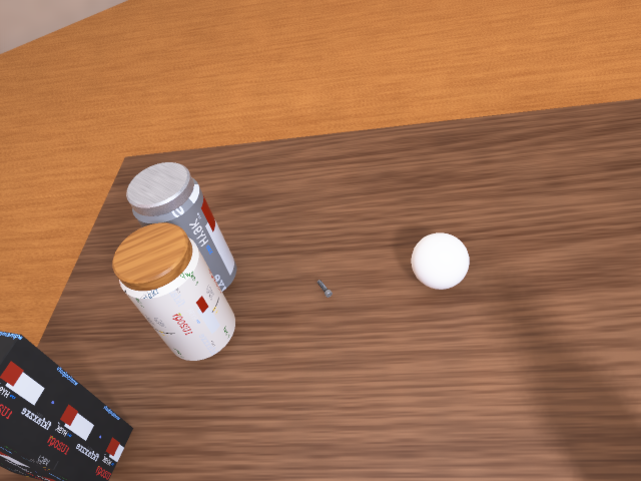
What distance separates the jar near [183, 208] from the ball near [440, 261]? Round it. 25 centimetres.
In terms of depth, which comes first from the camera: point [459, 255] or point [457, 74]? Point [459, 255].
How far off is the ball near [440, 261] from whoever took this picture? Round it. 48 centimetres.
